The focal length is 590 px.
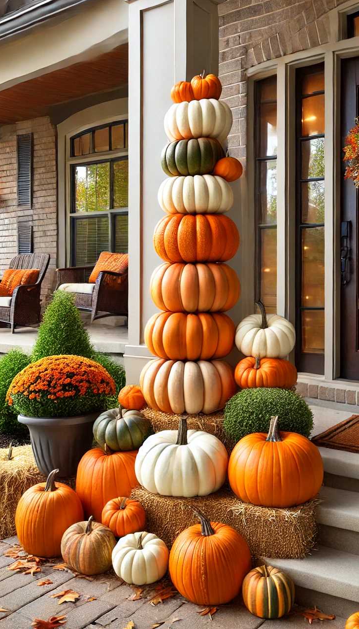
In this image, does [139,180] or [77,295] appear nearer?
[139,180]

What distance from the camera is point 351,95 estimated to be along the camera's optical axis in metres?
3.89

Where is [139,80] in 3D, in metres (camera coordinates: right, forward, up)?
(-0.24, 3.38, 1.37)

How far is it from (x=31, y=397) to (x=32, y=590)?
0.96 meters

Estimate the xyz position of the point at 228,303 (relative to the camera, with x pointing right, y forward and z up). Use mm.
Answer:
(247, 2995, 56)

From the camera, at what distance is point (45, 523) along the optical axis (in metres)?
2.79

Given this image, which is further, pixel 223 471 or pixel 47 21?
pixel 47 21

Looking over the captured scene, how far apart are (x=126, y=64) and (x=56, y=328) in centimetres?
317

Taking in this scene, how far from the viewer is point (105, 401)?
11.1 ft

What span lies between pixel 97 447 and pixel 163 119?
6.07 feet

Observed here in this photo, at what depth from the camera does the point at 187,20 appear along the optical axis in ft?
10.3

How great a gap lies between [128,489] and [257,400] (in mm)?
775

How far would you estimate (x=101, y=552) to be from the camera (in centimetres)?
263

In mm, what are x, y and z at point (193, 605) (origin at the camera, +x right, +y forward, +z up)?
(55, 2419, -1132)

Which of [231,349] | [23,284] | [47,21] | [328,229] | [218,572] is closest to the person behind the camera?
[218,572]

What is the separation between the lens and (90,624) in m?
2.28

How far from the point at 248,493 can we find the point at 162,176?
5.85ft

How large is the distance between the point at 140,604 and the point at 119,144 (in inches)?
210

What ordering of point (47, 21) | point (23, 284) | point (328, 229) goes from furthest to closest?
point (23, 284)
point (47, 21)
point (328, 229)

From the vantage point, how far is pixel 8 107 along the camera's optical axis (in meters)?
7.27

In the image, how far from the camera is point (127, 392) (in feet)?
10.5

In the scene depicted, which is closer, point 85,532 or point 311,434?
point 85,532

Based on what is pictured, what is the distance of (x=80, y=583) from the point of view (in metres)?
2.61
